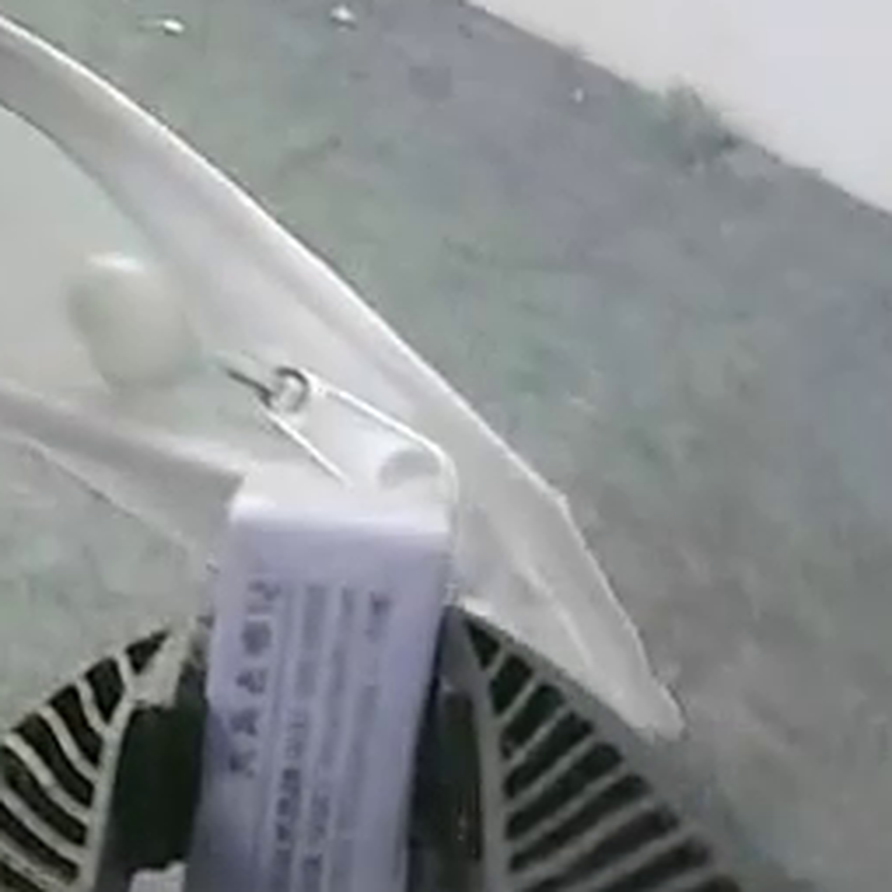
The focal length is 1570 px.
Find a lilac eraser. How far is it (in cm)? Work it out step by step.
Location: (302, 848)
Edge pixels: (193, 819), (402, 841)
Apparent size = √((402 − 193)² + (841 − 819)²) = 210 px
True size ≈ 1.6 cm
Depth = focal length × true size ÷ apparent size = 1570 × 1.6 ÷ 210 = 12.0 cm
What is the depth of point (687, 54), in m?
0.555
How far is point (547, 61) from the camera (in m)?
0.579
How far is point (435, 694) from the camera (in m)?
0.118
